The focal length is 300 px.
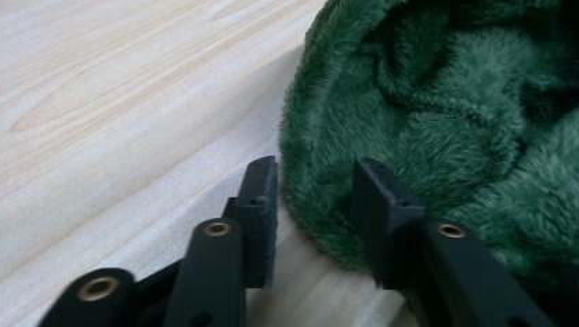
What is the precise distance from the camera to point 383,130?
113mm

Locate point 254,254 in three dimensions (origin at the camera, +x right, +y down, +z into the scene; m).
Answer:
(-0.008, 0.022, 0.072)

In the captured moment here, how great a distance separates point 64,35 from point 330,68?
0.438ft

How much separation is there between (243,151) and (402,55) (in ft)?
0.250

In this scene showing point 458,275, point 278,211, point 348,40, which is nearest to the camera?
point 458,275

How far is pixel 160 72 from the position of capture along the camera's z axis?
0.137 metres

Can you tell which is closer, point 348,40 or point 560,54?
point 348,40

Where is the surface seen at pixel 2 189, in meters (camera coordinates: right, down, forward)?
(-0.102, 0.009, 0.105)

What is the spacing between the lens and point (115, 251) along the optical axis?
10.0cm

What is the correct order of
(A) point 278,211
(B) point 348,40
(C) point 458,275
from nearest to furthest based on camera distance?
(C) point 458,275 → (B) point 348,40 → (A) point 278,211

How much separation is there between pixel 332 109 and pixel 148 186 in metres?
0.074

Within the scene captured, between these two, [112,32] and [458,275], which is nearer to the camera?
[458,275]

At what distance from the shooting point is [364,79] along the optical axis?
116 millimetres

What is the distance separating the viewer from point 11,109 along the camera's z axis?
12.0 cm

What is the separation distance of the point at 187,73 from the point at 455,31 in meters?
0.120

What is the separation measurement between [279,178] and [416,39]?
0.281 feet

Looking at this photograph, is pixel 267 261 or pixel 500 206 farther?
pixel 500 206

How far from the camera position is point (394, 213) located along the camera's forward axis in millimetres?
70

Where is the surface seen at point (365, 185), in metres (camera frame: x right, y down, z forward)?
(0.022, 0.006, 0.085)

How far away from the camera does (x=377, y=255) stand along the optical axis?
7.6 cm

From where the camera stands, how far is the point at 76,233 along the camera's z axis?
10.1 centimetres

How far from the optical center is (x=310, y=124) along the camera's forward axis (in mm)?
92

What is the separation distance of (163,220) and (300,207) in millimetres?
50
